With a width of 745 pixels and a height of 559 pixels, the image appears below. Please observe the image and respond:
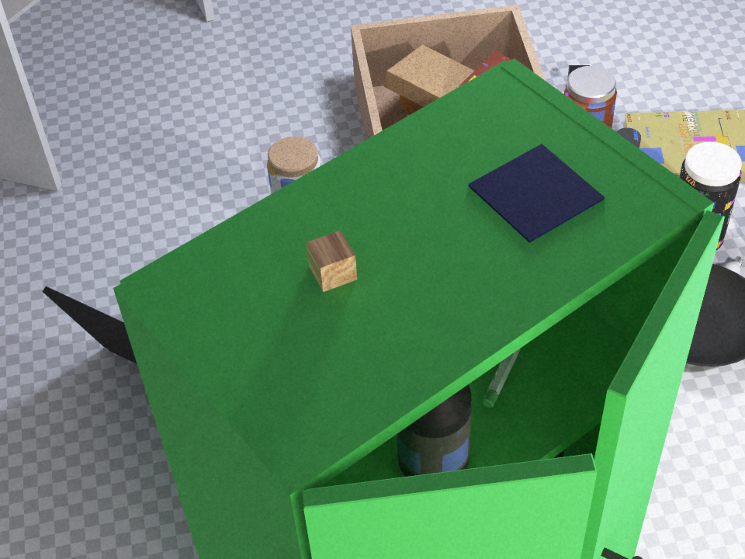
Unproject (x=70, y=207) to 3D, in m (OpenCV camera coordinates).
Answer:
(-0.446, -0.106, 1.791)

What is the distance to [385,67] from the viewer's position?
190.6 centimetres

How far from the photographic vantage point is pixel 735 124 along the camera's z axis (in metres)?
1.819

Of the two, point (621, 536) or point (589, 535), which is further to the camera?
point (621, 536)

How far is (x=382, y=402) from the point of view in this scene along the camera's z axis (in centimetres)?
80.9

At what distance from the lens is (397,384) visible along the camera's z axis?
0.818 meters

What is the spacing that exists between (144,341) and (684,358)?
0.449 metres

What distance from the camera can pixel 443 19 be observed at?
6.073 feet

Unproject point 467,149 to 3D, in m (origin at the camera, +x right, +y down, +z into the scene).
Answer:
(0.075, -0.103, 0.961)

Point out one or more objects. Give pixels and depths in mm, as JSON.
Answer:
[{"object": "tile", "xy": [535, 192], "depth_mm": 924}]

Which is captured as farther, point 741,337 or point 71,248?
point 71,248

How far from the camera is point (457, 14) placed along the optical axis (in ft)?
6.088

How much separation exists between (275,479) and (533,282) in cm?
23.7

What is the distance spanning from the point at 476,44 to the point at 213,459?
1.148 meters

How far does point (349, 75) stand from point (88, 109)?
1.374 ft

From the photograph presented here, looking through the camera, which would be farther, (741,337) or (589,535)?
(741,337)

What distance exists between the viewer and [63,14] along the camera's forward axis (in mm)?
2090

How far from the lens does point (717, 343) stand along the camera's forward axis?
1579mm
